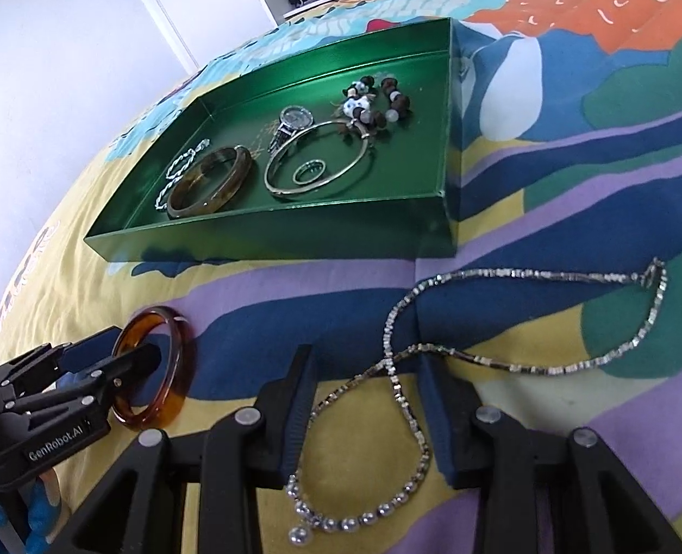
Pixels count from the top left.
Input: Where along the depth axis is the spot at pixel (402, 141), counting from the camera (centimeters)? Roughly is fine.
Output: roughly 17 centimeters
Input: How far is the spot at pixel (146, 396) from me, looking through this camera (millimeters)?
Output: roughly 147 millimeters
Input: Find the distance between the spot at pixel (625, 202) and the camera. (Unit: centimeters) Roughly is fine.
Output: roughly 8 centimeters
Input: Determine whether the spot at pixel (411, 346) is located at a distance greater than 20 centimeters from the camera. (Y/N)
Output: N
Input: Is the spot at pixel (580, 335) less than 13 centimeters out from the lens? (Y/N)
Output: Y
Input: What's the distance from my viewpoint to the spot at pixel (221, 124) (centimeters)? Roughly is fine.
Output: roughly 32 centimeters
